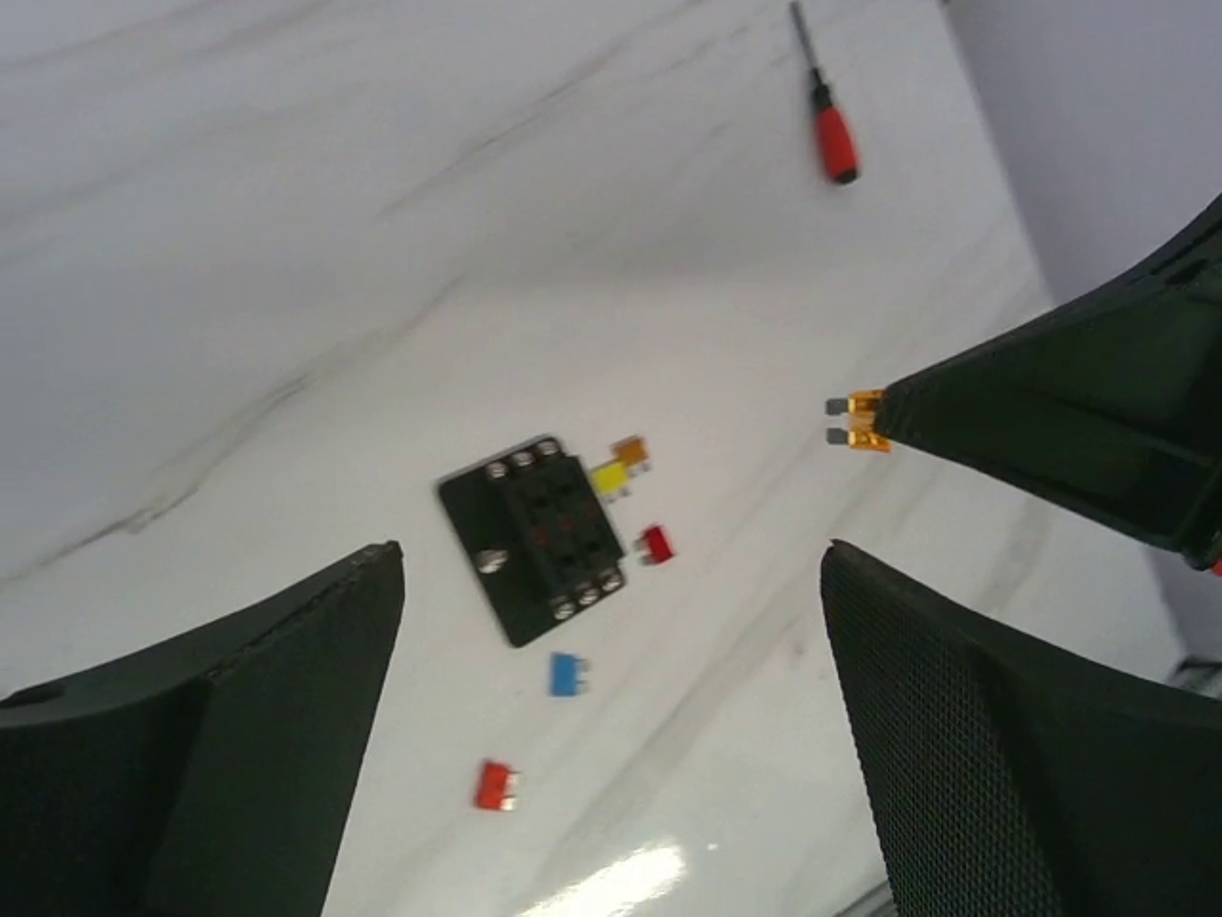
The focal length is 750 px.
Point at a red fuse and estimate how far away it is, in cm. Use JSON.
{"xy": [499, 778], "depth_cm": 32.9}
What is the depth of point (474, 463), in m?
0.364
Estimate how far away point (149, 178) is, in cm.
32.5
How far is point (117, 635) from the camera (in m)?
0.278
